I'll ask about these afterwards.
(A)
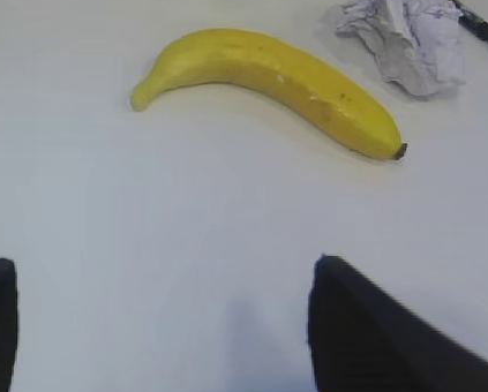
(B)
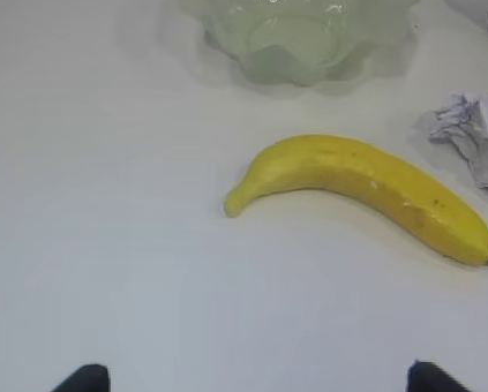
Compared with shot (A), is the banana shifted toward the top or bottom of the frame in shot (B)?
Bottom
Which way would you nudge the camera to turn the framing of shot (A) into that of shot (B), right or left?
Left
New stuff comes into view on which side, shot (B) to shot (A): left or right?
Right
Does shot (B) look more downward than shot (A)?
No
